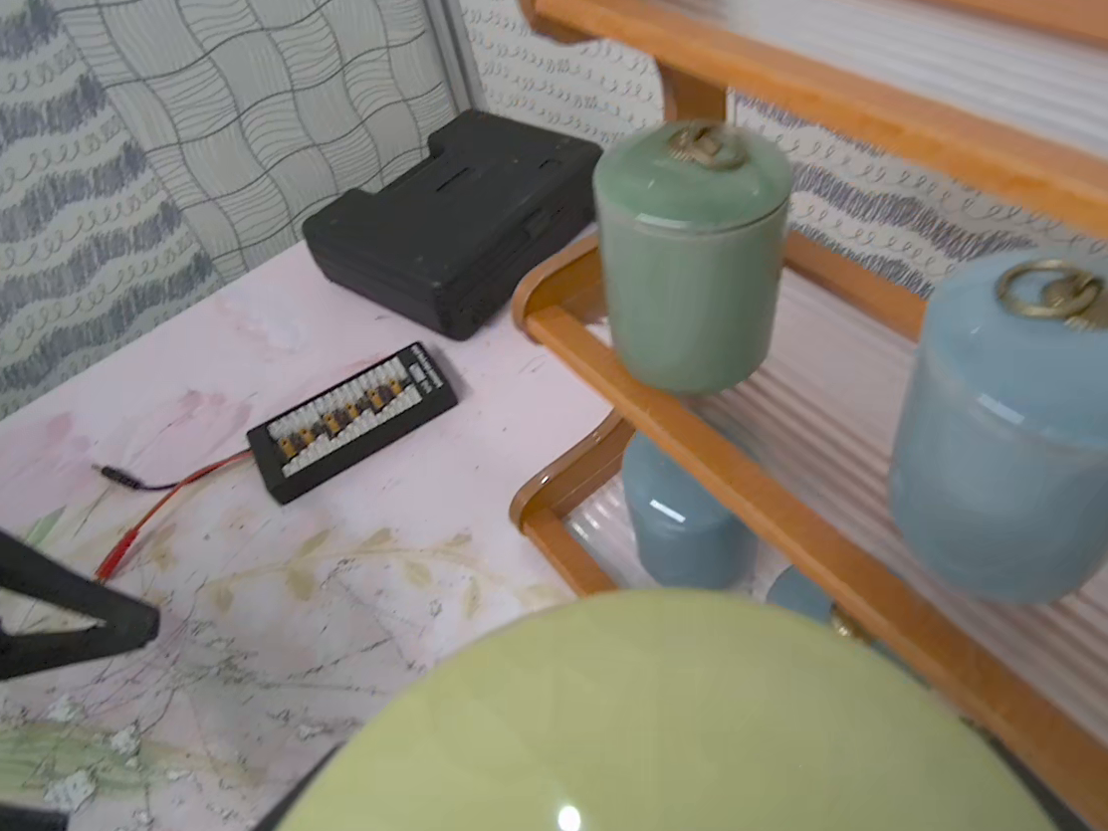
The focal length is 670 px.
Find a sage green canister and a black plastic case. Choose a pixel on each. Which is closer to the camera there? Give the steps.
Sage green canister: pixel (694, 183), depth ~ 24.9 cm
Black plastic case: pixel (435, 245), depth ~ 55.8 cm
Depths: 24.9 < 55.8
Closer: sage green canister
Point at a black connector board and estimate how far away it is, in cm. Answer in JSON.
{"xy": [381, 402], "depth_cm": 51.2}
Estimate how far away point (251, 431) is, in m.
0.504
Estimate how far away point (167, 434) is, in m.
0.535
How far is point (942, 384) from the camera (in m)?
0.195
